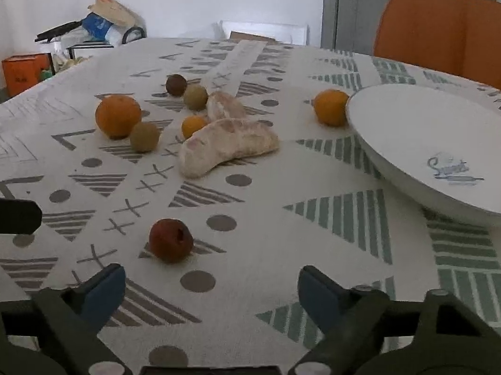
Input: Can you tell whether the yellow-green fruit near (144, 137) is broader than 0.6 in?
Output: Yes
Input: Camera-to-yellow-green fruit near (144, 137) range?
Output: 11.7 in from the camera.
Input: Work out how far the white bowl is from the camera's viewpoint.
Output: Somewhere near 10.7 in.
